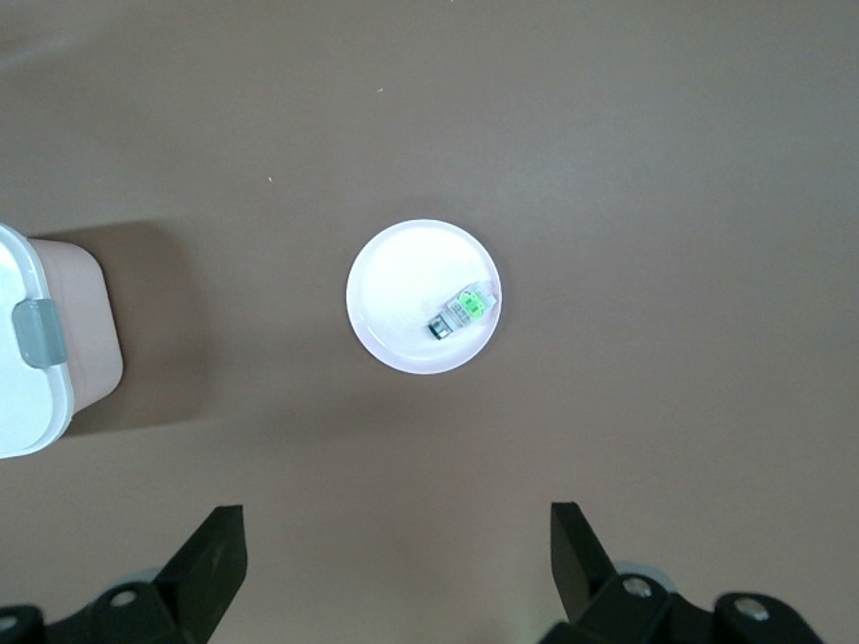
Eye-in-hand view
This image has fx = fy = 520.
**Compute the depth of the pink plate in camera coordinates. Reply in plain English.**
Around 62 centimetres.

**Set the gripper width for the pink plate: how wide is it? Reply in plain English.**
Probably around 19 centimetres.

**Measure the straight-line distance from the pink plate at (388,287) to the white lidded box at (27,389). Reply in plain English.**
Estimated: 38 centimetres.

